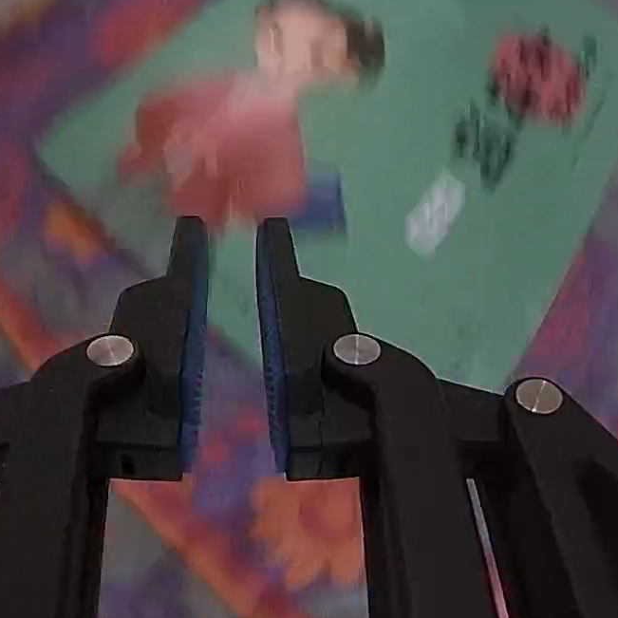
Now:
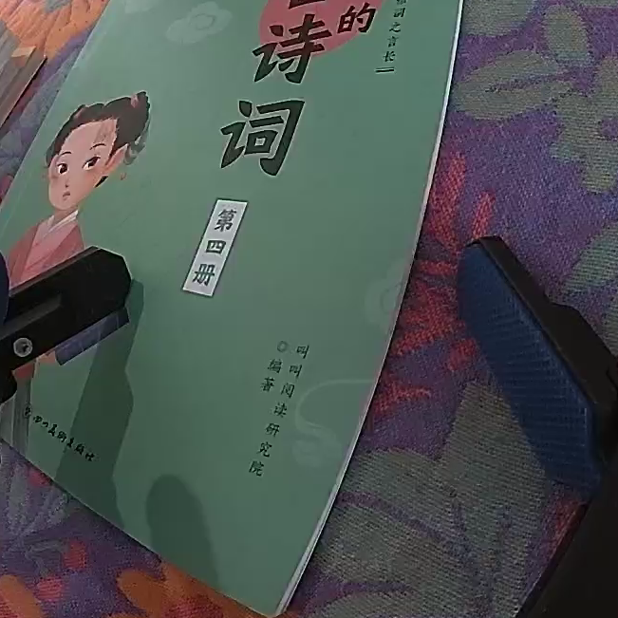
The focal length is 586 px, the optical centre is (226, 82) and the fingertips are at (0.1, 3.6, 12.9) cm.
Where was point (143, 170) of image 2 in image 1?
[374, 104]
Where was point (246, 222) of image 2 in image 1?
[463, 211]
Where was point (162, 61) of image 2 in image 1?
[398, 10]
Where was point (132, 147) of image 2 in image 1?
[364, 70]
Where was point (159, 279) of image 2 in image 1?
[376, 209]
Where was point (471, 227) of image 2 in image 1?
[579, 298]
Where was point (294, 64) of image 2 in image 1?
[515, 111]
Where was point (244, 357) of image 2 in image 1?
[440, 308]
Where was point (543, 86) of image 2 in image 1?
out of view
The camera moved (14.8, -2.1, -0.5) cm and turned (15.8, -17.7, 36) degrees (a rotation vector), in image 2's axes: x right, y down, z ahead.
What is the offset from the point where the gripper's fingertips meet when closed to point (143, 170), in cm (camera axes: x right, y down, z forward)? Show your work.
In image 1: (374, 104)
Lens distortion: small
Without the rotation = (374, 104) rotated by (-15.8, 17.7, -36) degrees = (621, 104)
Disparity in x = 621 - 143 = 478 px
Pixels from centre = 621 - 226 = 395 px
Depth = (focal length · move right - pixels from centre · move ahead) / disparity = (586 · 14.8 - 395 · (-0.5)) / 478 = (8672.8 - (-197.5)) / 478 = 8870.3 / 478 = 18.6 cm
Right of the camera = (x - centre x) · depth / focal length = (143 - 226) · 18.6 / 586 = -2.6 cm
Down from the camera = (y - centre y) · depth / focal length = (170 - 82) · 18.6 / 586 = 2.8 cm
From the fingertips = (right, down, depth) - fingertips = (-2.6, 2.8, 18.6) - (0.1, 3.6, 12.9) = (-2.7, -0.8, 5.7) cm
Would the fingertips close on that exact spot? no
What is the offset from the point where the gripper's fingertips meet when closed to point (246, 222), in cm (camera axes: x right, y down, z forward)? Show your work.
In image 1: (463, 211)
Lens distortion: noticeable, but triangulation still works here
Without the rotation = (463, 211) rotated by (-15.8, 17.7, -36) degrees = (833, 145)
Disparity in x = 833 - 246 = 587 px
Pixels from centre = 833 - 226 = 607 px
Depth = (focal length · move right - pixels from centre · move ahead) / disparity = (586 · 14.8 - 607 · (-0.5)) / 587 = (8672.8 - (-303.5)) / 587 = 8976.3 / 587 = 15.3 cm
Right of the camera = (x - centre x) · depth / focal length = (246 - 226) · 15.3 / 586 = 0.5 cm
Down from the camera = (y - centre y) · depth / focal length = (222 - 82) · 15.3 / 586 = 3.7 cm
From the fingertips = (right, down, depth) - fingertips = (0.5, 3.7, 15.3) - (0.1, 3.6, 12.9) = (0.4, 0.1, 2.4) cm
Would the fingertips close on that exact spot? no
